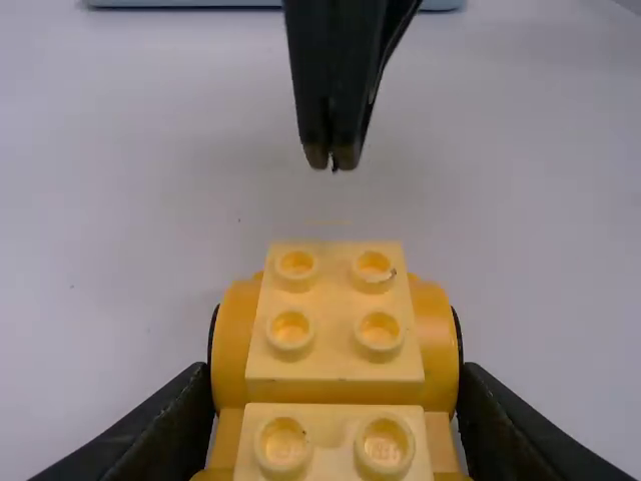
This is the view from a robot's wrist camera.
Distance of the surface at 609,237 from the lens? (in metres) 0.155 m
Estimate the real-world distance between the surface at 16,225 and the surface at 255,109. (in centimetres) 13.0 cm
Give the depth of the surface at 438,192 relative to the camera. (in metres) 0.174 m
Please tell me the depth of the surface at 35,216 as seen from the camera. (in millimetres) 162 mm
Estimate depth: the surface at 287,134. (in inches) 8.2 in
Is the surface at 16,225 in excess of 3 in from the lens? yes
